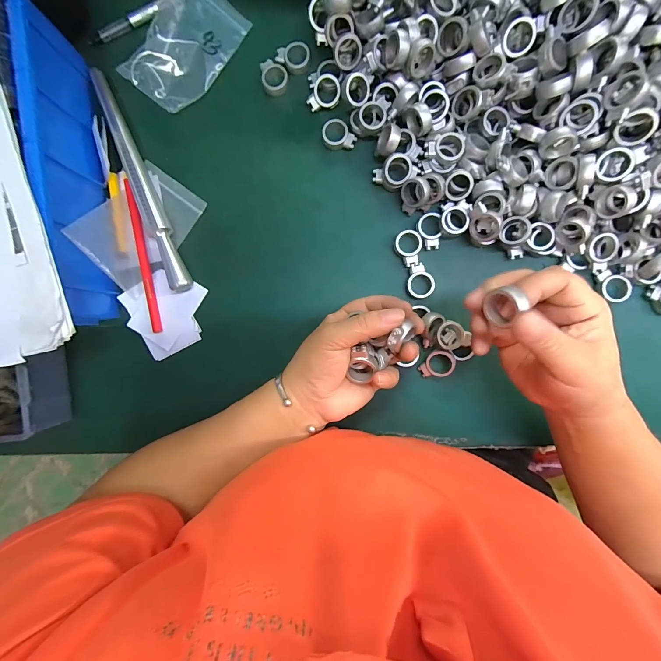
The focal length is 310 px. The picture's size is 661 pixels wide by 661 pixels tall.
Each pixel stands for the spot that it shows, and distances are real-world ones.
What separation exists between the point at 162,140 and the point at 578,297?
391 millimetres

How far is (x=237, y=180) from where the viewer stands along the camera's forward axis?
0.32 m

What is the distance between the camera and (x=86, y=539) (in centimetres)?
15.9

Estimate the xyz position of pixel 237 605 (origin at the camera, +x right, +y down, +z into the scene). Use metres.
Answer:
(-0.036, 0.107, 0.122)

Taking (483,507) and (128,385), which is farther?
(128,385)

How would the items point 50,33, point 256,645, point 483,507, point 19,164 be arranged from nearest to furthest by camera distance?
point 256,645
point 483,507
point 19,164
point 50,33

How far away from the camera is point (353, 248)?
1.047 ft

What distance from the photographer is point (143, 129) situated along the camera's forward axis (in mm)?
320

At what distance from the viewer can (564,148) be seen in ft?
0.86

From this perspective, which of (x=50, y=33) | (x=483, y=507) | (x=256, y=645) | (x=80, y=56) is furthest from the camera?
(x=80, y=56)

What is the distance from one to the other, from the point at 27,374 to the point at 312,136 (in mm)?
348

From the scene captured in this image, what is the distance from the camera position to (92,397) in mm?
340

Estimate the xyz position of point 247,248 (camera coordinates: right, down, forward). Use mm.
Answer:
(-84, -84, 321)

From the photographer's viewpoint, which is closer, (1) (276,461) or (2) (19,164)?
(1) (276,461)

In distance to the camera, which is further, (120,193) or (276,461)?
(120,193)

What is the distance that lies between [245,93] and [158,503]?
1.224 feet

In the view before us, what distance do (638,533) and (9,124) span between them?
21.62 inches

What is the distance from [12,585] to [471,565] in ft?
0.68

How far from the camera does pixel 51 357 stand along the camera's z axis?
12.21 inches

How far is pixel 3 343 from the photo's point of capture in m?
0.24

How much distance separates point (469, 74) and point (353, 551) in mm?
375

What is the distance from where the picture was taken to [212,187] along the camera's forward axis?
0.32 m

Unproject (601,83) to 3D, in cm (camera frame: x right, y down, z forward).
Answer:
(21.8, -19.9, 25.3)
